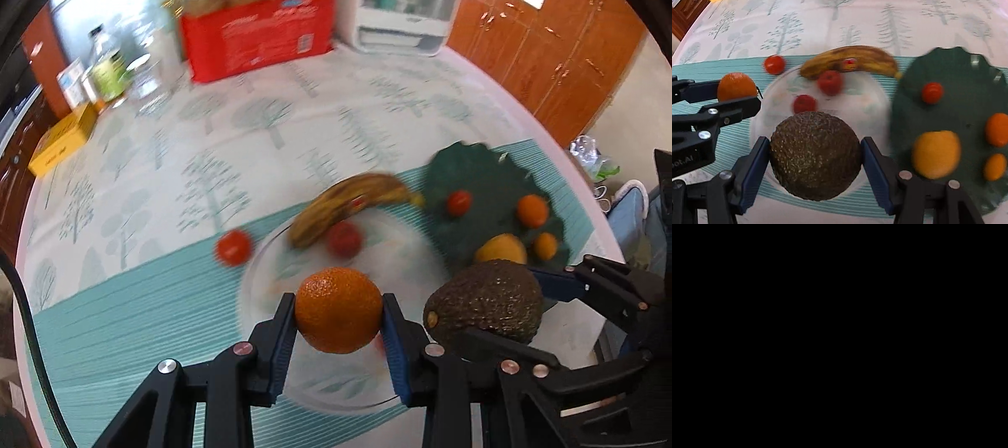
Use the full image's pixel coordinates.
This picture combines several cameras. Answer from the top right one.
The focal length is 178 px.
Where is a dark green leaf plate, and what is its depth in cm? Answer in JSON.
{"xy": [960, 79], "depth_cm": 19.8}
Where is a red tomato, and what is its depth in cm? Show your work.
Pixel: (774, 64)
Endpoints: (763, 62), (785, 67)
Span in pixels = √((785 − 763)² + (67 − 62)²) = 23 px
True span ≈ 3.7 cm
Distance = focal length × true span / span in pixels = 178 × 3.7 / 23 = 28.6 cm
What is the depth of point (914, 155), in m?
0.164
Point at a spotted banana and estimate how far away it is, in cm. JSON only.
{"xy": [849, 63], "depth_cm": 24.1}
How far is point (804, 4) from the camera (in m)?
0.379
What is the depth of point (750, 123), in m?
0.263
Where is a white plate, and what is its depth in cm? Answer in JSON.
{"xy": [861, 102], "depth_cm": 23.7}
